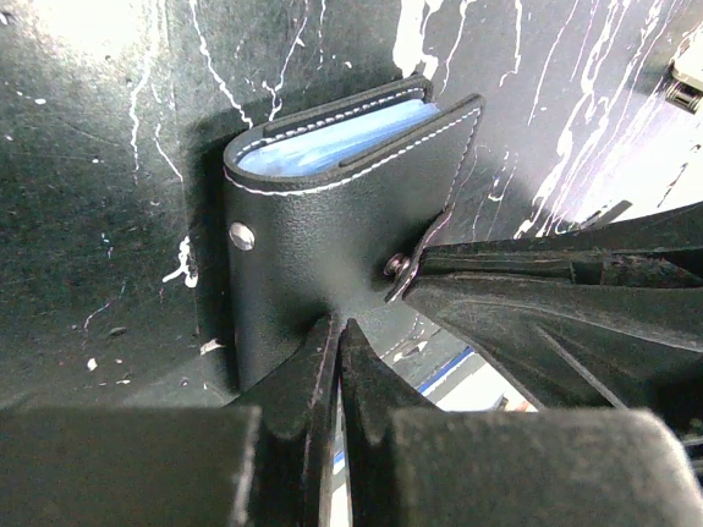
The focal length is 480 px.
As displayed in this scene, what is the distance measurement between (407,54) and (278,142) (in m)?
0.048

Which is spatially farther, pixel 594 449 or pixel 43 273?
pixel 43 273

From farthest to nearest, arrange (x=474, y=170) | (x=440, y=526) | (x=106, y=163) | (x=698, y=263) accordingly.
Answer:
(x=474, y=170) > (x=698, y=263) > (x=106, y=163) > (x=440, y=526)

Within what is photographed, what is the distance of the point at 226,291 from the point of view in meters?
0.130

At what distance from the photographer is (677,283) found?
0.126 metres

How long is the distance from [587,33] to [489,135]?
6.3 centimetres

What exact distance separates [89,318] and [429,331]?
0.668 ft

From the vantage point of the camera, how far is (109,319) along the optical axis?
0.107m

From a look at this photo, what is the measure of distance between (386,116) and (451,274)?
0.051m

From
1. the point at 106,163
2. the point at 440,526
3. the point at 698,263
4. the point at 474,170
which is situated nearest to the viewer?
the point at 440,526

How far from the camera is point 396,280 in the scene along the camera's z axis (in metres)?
0.151

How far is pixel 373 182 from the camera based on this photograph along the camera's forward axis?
109 mm

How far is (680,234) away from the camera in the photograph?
12.4 centimetres

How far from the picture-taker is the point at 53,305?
0.094 metres

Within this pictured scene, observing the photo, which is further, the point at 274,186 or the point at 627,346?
the point at 627,346

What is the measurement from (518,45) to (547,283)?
87mm

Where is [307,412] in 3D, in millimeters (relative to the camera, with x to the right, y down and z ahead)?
(-7, 23, 74)

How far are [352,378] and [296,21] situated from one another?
0.072 m

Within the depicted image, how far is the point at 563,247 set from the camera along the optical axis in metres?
0.137

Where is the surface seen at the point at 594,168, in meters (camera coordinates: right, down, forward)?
(0.165, -0.065, 0.325)

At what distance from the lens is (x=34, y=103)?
7.2cm

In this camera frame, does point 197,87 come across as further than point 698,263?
No

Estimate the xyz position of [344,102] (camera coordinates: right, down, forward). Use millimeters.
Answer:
(-2, -39, 117)
